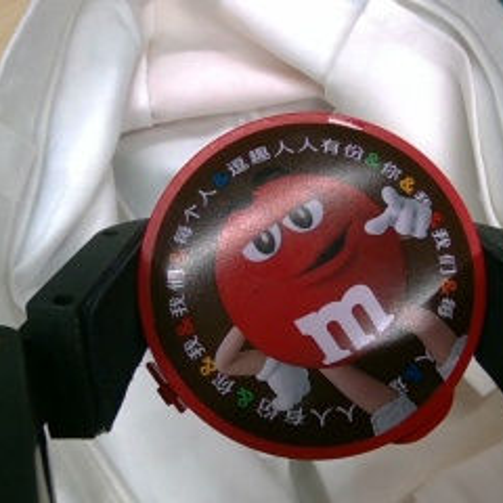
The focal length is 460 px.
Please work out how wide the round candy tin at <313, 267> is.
It measures about 0.057 m.

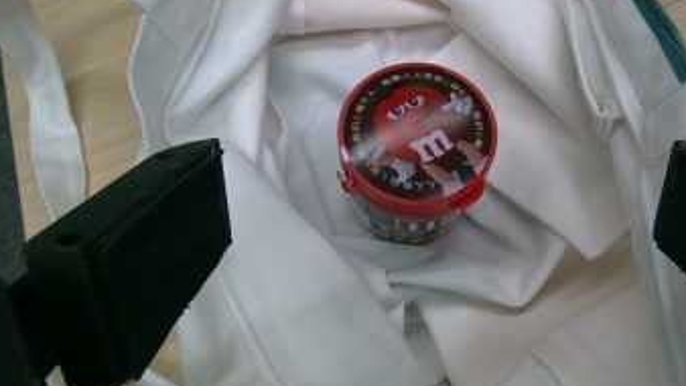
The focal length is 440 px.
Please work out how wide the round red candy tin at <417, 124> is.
It measures about 0.060 m.

